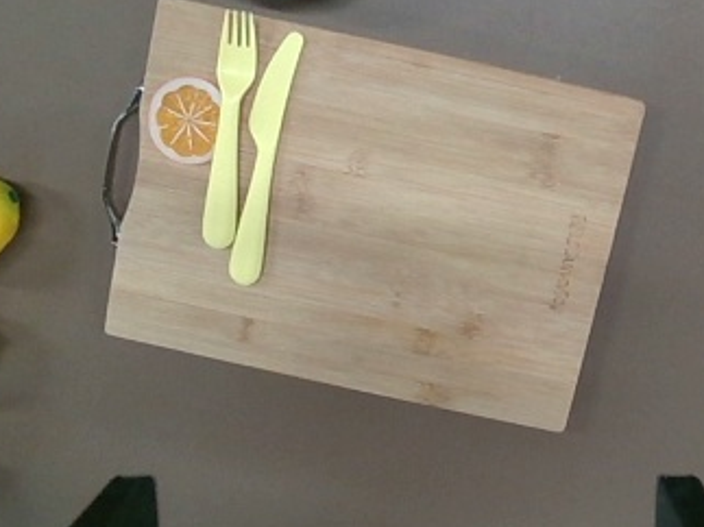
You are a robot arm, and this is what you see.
The end effector reaches the yellow knife with its fingertips after moving 5 inches left, 2 inches up and 16 inches forward.
Only counting the approach direction, the pale wooden board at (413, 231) is forward of the fingertip plane by 16 inches.
